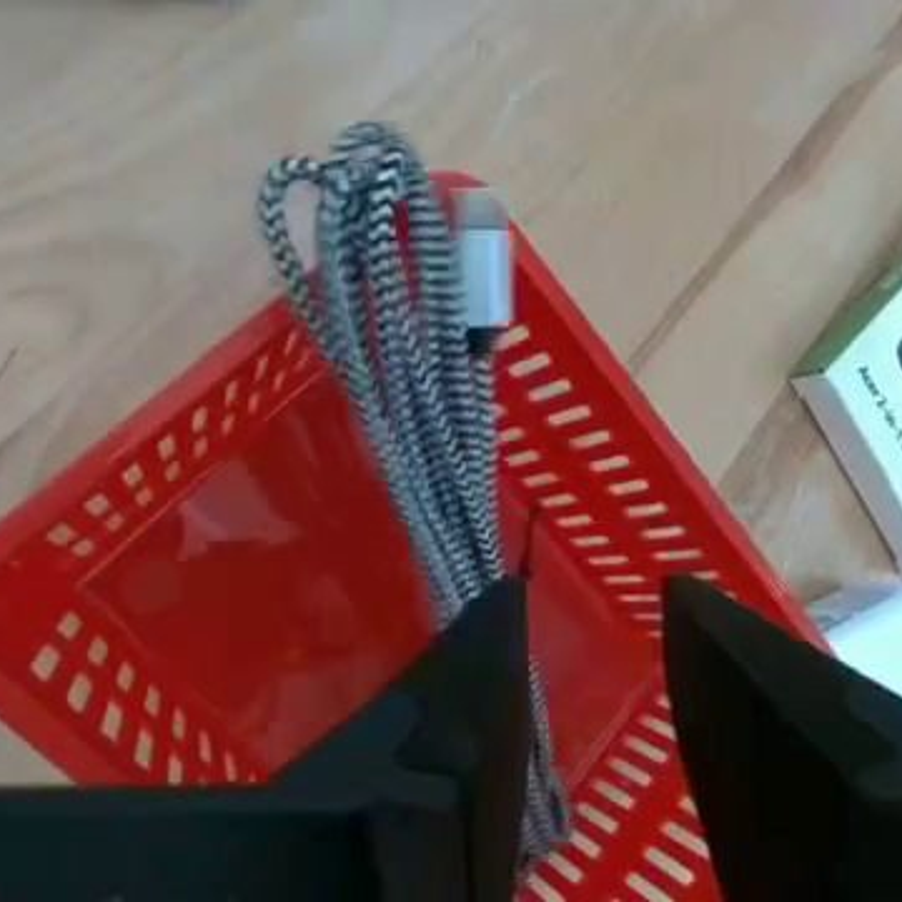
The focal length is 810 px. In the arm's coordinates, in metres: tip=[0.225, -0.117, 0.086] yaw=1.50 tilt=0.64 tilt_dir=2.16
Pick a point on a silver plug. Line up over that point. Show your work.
Silver plug: pixel (487, 251)
Where the gripper would land: (459, 572)
Gap right in the image: about 0.000 m
Gap up in the image: about 0.054 m
Image right, in the arm's axes = (cos(yaw), sin(yaw)) = (cos(1.50), sin(1.50)) = (0.071, 0.997)
Image up, in the arm's axes = (-sin(yaw), cos(yaw)) = (-0.997, 0.071)
Move = gap right * image right + gap up * image up = 0.000 * (0.071, 0.997) + 0.054 * (-0.997, 0.071) = (-0.054, 0.004) m
Target = tip + move = (0.225, -0.117) + (-0.054, 0.004) = (0.171, -0.113) m
Length of the move = sqrt((-0.054)^2 + 0.004^2) = 0.054 m
Lined up already (within 0.02 m)? 0.054 >= 0.02, so no
